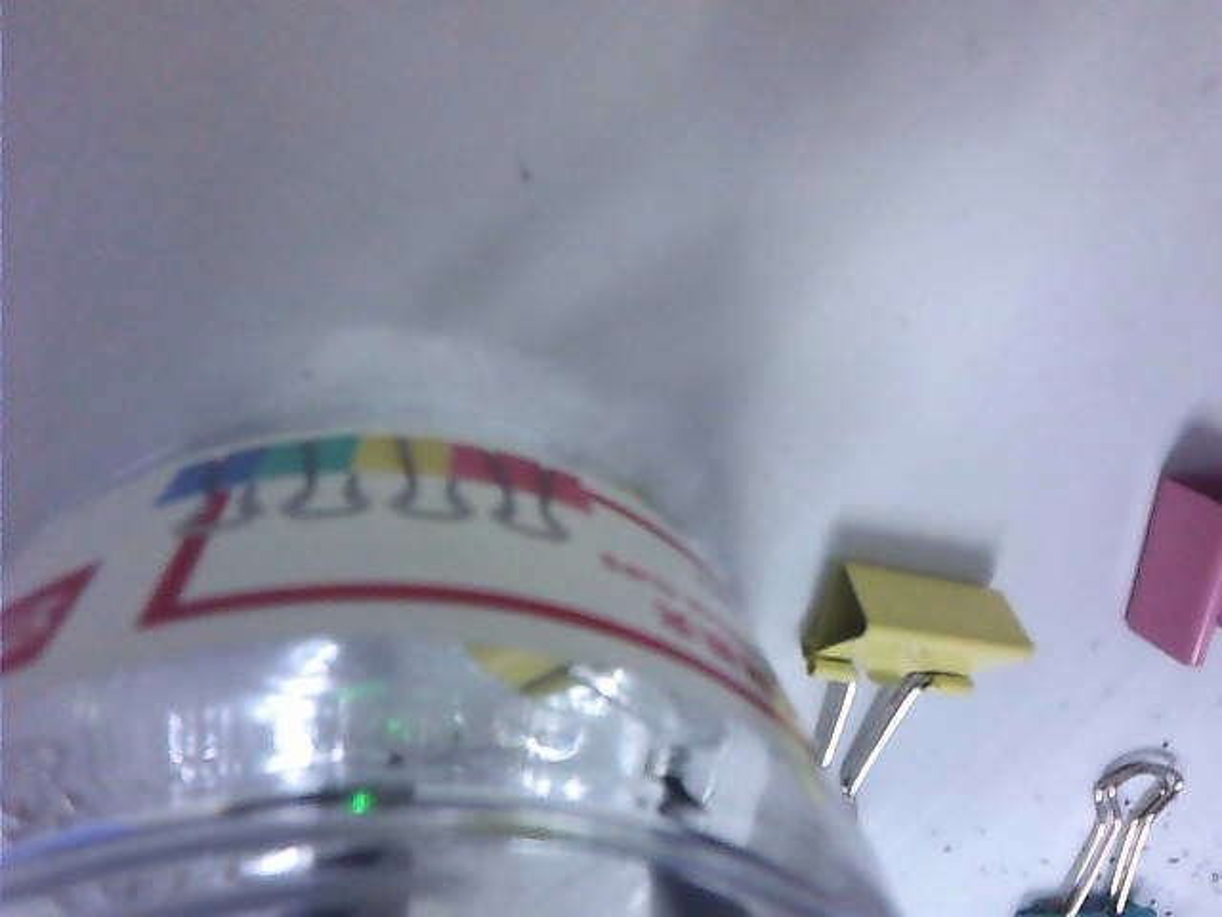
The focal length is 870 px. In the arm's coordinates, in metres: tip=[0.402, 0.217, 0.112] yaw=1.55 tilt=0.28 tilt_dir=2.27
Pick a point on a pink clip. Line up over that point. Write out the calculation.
Pink clip: pixel (1177, 591)
Spot straight below the gripper: (521, 665)
Gap right in the picture: about 0.094 m
Gap up in the picture: about 0.006 m
Picture right, in the arm's axes = (cos(yaw), sin(yaw)) = (cos(1.55), sin(1.55)) = (0.021, 1.000)
Picture up, in the arm's axes = (-sin(yaw), cos(yaw)) = (-1.000, 0.021)
Move = gap right * picture right + gap up * picture up = 0.094 * (0.021, 1.000) + 0.006 * (-1.000, 0.021) = (-0.004, 0.094) m
Target = tip + move = (0.402, 0.217) + (-0.004, 0.094) = (0.398, 0.311) m
Length of the move = sqrt((-0.004)^2 + 0.094^2) = 0.094 m
Lined up before the move (within 0.02 m)? 0.094 >= 0.02, so no
